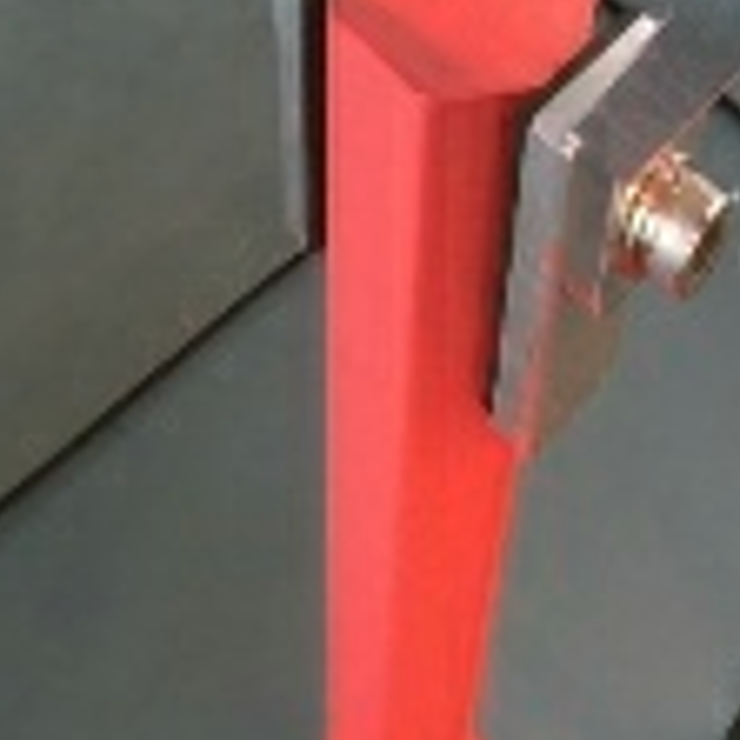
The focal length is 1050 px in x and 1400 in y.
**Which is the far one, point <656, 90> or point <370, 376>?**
point <370, 376>

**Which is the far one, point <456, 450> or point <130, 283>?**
point <130, 283>

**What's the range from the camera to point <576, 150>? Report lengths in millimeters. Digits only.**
114

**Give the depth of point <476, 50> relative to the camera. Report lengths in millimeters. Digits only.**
124

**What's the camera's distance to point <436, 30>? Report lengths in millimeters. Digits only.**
126

